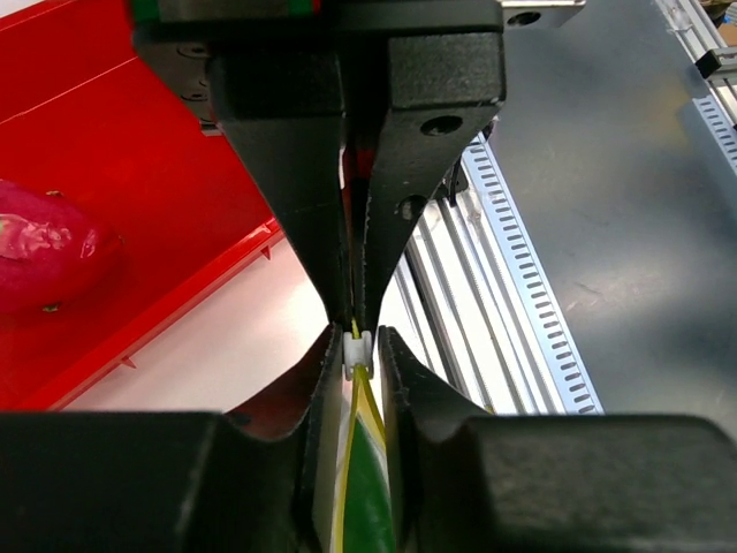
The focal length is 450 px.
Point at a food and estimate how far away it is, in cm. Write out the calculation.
Pixel: (58, 250)
Opposite edges: (61, 195), (61, 304)
Span in the image = 304 - 195 = 109 px
Real span ≈ 8.3 cm
Depth = focal length × real span / span in the image = 450 × 8.3 / 109 = 34.3 cm
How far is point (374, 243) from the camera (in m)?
0.123
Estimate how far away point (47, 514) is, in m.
0.029
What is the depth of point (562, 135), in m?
0.546
